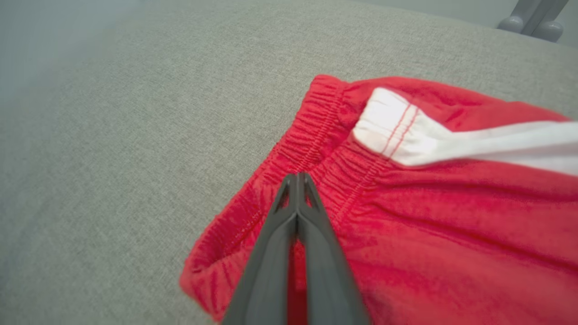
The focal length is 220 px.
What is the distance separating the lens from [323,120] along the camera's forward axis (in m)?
0.129

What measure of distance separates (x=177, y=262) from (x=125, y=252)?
0.039 m

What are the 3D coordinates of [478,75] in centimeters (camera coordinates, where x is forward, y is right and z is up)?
(14.8, 13.1, 6.1)

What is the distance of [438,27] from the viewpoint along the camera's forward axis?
18.8cm

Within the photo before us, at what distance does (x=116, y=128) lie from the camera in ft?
0.600

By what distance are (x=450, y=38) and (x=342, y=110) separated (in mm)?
133

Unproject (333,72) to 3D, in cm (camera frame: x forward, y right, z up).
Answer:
(16.9, 3.5, 6.9)

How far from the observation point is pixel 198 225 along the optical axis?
12.9 cm

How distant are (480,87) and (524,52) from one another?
0.207ft

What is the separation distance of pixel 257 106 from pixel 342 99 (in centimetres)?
6.5

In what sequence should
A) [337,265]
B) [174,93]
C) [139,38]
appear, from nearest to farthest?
[337,265] < [174,93] < [139,38]

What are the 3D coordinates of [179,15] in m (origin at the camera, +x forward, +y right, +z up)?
(0.282, -0.141, 0.193)

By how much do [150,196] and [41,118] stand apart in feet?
0.656

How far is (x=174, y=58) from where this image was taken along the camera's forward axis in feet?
0.728

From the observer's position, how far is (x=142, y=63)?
23.1 centimetres

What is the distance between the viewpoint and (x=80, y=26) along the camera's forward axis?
1.680ft

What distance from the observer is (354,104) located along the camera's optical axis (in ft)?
0.417

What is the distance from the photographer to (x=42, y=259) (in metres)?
0.139

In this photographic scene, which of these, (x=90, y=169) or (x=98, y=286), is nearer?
(x=98, y=286)

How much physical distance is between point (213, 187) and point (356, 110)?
0.097 m

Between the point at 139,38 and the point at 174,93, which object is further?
the point at 139,38

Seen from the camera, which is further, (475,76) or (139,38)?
(139,38)

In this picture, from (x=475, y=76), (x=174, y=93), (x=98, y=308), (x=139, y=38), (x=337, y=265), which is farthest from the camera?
(x=139, y=38)
